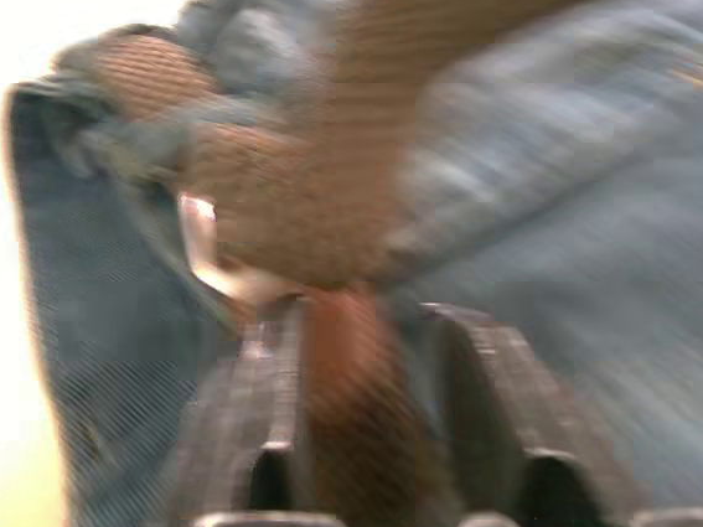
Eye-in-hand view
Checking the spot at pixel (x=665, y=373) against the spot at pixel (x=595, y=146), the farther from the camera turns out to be the spot at pixel (x=595, y=146).
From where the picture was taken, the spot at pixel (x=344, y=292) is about 10 cm away.
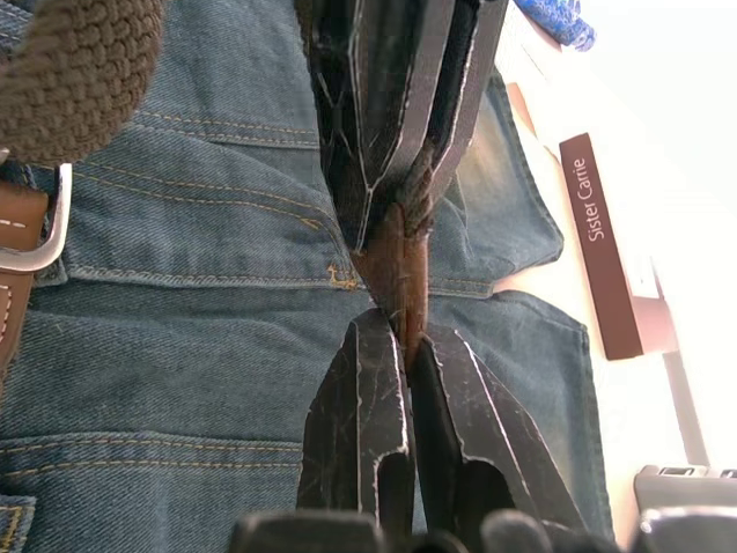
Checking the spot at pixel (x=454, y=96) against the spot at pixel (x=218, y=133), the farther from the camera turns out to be the spot at pixel (x=218, y=133).
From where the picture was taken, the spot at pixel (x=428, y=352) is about 8 cm away.
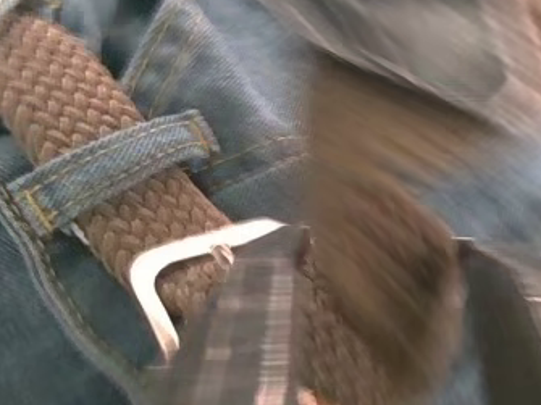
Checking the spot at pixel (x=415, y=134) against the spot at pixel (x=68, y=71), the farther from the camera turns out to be the spot at pixel (x=68, y=71).
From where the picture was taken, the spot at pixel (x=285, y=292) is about 8 cm away.
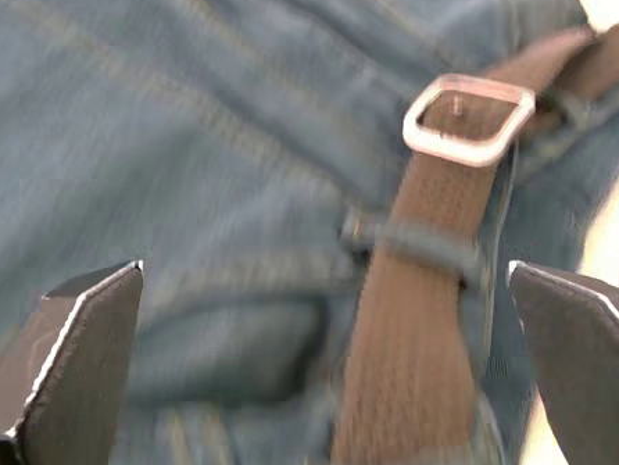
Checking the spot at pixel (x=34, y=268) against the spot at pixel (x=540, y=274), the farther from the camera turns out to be the spot at pixel (x=34, y=268).
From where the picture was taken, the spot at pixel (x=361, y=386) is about 16 cm away.
